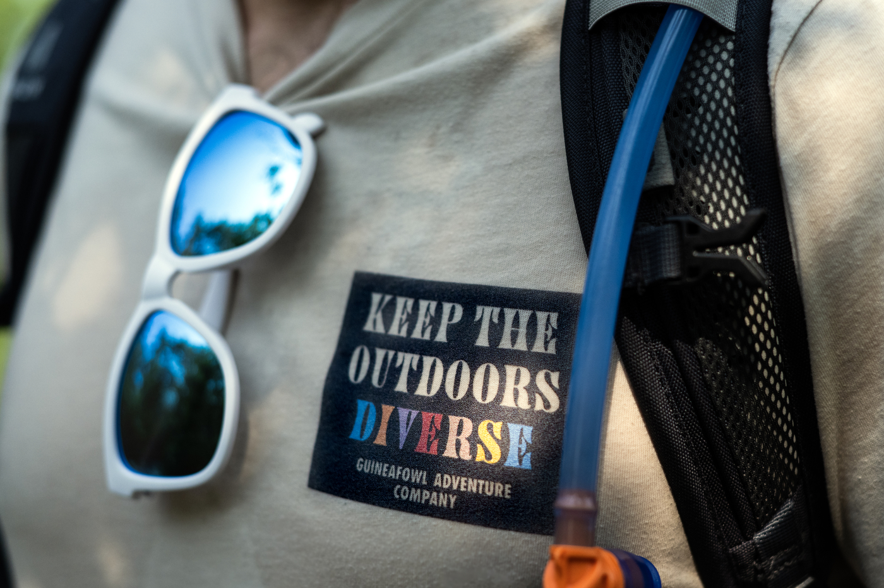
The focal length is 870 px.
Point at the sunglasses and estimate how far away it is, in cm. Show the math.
Location: (181, 340)
Opposite edges: (135, 492), (256, 93)
Size in the image = √((256 - 135)² + (492 - 93)²) = 417 px
Real size ≈ 15.2 cm
Distance = focal length · real size / size in the image = 870 · 15.2 / 417 = 31.7 cm
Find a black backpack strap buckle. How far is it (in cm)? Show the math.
Location: (691, 252)
Opposite edges: (627, 261), (751, 238)
Size in the image = √((751 - 627)² + (261 - 238)²) = 126 px
Real size ≈ 3.6 cm
Distance = focal length · real size / size in the image = 870 · 3.6 / 126 = 24.9 cm
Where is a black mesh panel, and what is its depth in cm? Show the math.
Location: (722, 296)
Opposite edges: (658, 10), (771, 515)
Size in the image = √((771 - 658)² + (515 - 10)²) = 517 px
Real size ≈ 15.2 cm
Distance = focal length · real size / size in the image = 870 · 15.2 / 517 = 25.6 cm
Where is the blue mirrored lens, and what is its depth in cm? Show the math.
Location: (170, 399)
Opposite edges: (167, 475), (172, 314)
Size in the image = √((172 - 167)² + (475 - 314)²) = 161 px
Real size ≈ 5.8 cm
Distance = focal length · real size / size in the image = 870 · 5.8 / 161 = 31.3 cm
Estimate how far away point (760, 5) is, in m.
0.26
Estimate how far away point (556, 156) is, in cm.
28.0
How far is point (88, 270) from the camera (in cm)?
37.1
